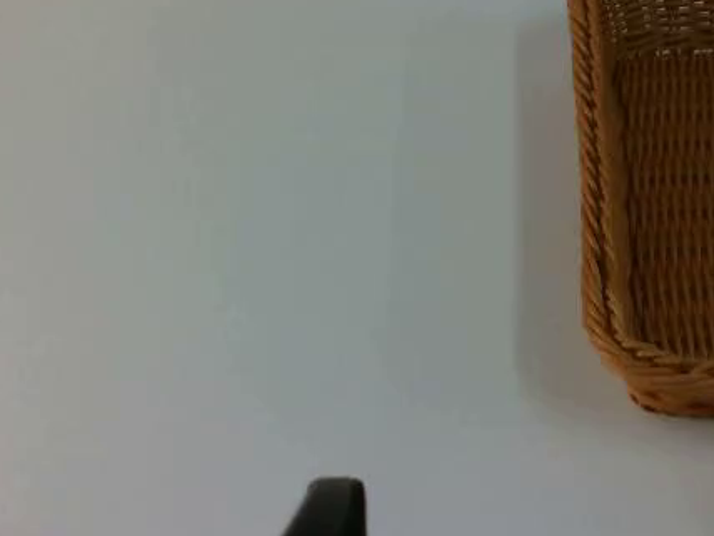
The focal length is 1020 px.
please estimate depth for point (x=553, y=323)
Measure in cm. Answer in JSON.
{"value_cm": 48.2}
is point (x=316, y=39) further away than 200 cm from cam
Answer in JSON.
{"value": false}
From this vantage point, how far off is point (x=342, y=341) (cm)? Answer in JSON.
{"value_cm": 48.3}
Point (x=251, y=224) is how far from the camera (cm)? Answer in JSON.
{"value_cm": 53.4}
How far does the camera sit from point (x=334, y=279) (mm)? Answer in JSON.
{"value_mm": 507}
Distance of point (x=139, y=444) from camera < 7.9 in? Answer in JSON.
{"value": false}
